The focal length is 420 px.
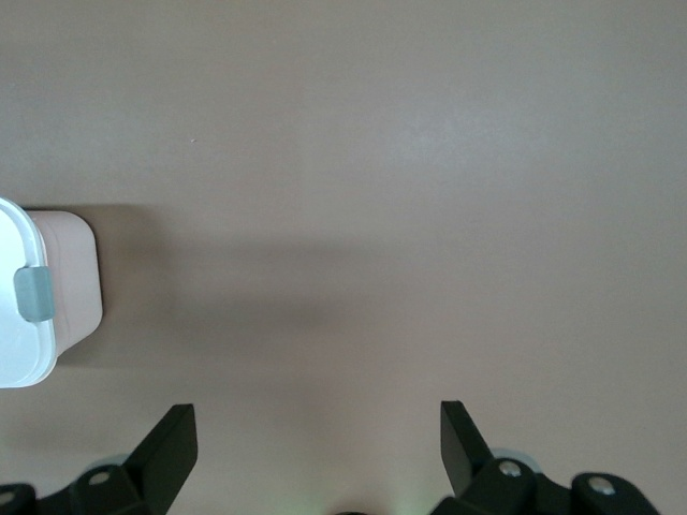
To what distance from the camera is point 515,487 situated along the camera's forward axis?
9.7cm

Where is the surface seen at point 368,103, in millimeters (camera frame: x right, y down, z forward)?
(31, -210, 560)

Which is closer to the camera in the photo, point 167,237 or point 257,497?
point 167,237

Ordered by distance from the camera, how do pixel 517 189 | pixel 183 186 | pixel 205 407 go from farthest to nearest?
1. pixel 205 407
2. pixel 183 186
3. pixel 517 189

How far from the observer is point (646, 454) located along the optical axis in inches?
24.37

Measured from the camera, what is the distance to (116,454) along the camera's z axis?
699 mm

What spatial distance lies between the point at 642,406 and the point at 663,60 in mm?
476

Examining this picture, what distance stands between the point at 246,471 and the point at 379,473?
0.22 metres

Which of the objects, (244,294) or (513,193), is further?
(244,294)

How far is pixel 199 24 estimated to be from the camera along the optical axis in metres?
0.56

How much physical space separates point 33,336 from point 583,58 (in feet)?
2.52

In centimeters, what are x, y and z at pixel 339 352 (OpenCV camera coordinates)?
(-1.0, 14.1, 63.0)

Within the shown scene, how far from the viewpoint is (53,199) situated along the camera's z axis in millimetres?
623

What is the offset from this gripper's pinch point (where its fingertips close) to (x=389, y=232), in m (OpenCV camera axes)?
(0.072, -0.098, 0.426)

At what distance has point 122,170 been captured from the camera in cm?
60.6

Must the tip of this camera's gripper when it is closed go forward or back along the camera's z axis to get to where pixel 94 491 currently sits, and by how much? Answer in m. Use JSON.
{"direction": "back", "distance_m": 0.065}

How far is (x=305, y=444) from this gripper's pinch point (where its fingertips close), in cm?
55.8

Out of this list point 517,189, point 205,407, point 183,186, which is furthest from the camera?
point 205,407

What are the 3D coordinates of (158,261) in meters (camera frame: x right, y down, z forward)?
(-0.285, 0.003, 0.628)

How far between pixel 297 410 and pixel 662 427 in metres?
0.55

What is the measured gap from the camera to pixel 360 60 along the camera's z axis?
1.806 ft

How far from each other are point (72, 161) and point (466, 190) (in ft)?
1.88

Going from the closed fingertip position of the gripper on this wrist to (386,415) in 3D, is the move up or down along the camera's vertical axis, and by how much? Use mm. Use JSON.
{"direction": "down", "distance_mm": 184}

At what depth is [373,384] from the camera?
0.64m

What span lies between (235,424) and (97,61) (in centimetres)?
58.0

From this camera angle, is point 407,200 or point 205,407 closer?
point 407,200

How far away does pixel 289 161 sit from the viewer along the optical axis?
22.97 inches
